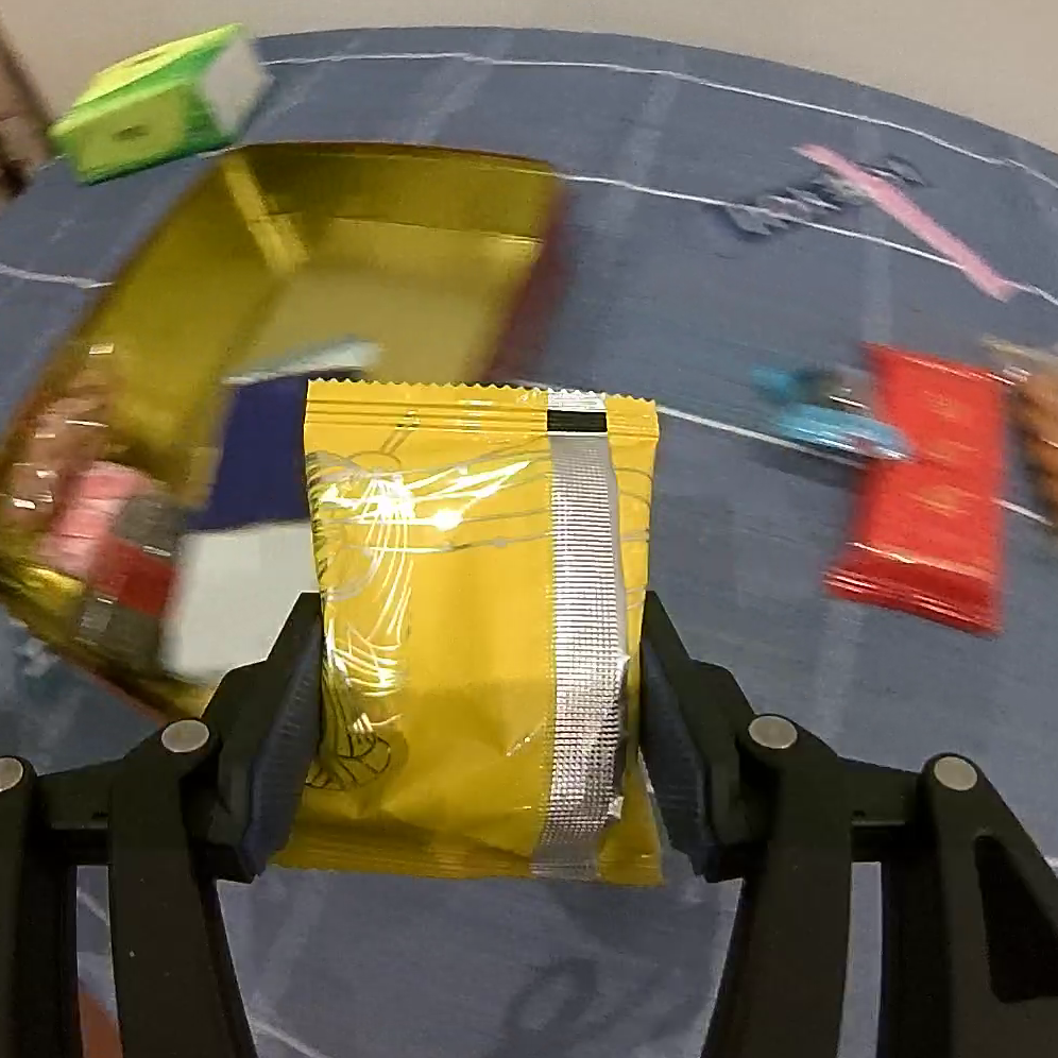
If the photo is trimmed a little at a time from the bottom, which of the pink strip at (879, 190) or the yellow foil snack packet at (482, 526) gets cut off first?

the yellow foil snack packet

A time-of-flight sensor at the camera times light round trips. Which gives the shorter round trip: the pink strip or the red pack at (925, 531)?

the red pack

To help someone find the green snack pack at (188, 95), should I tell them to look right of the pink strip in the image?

no

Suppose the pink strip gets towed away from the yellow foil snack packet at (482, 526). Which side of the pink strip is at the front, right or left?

right

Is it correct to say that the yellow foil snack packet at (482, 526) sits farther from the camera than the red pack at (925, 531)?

no

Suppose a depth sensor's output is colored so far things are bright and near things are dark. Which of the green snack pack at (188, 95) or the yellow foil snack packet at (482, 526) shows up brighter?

the green snack pack

